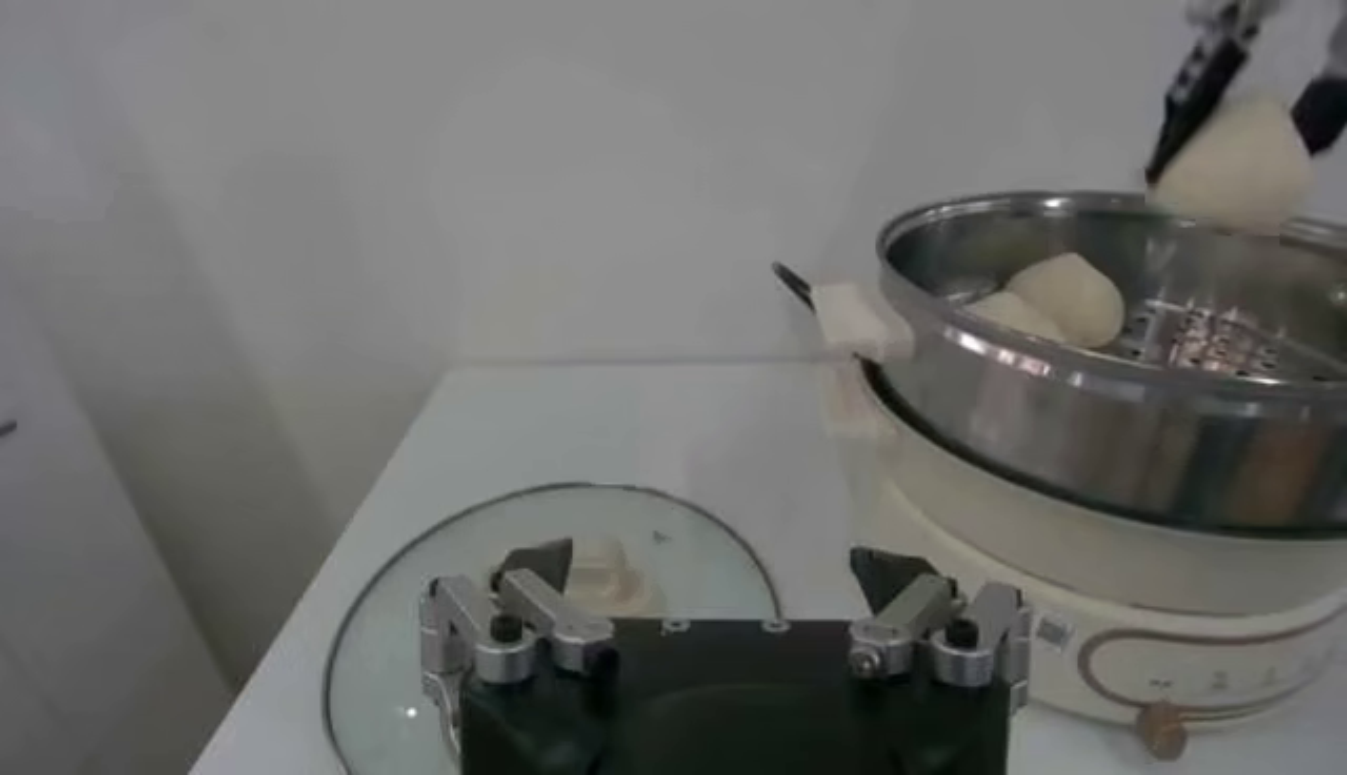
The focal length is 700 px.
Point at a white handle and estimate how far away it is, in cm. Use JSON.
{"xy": [868, 329], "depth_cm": 38.8}
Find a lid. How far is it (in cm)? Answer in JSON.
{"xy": [661, 563], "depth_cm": 49.8}
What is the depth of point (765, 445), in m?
0.627
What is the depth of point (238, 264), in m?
0.697
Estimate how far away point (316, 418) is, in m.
0.787
